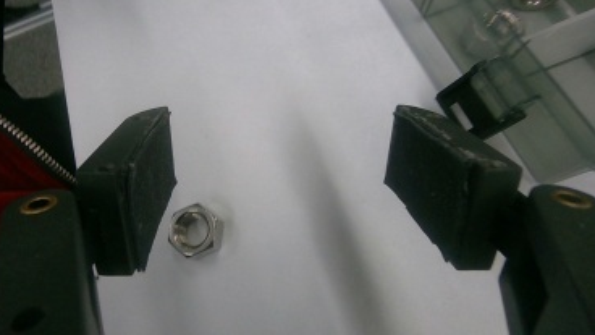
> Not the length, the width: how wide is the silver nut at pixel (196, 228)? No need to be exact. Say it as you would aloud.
two centimetres
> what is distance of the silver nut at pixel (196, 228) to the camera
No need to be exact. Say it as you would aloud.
sixteen centimetres
